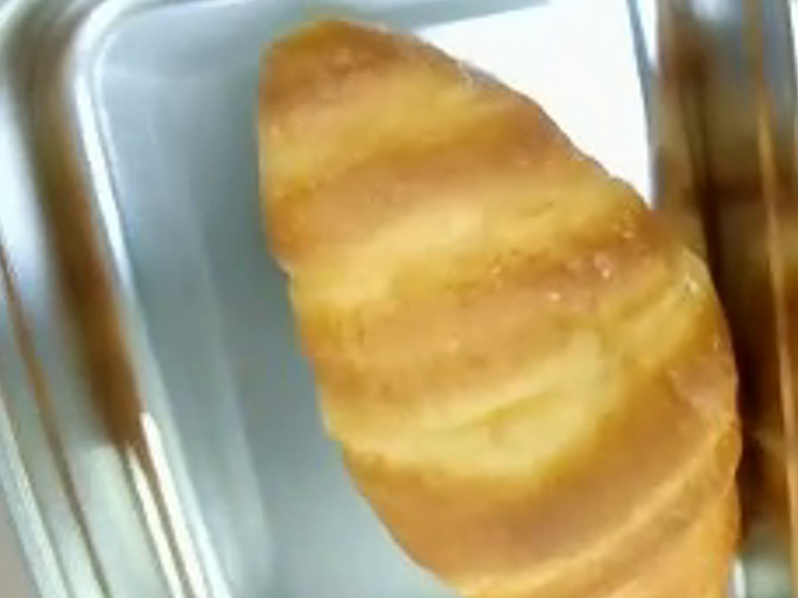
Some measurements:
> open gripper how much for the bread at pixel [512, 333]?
6.3 centimetres
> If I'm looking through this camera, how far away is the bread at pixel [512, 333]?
18.9 centimetres
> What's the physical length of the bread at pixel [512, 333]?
11.1 centimetres
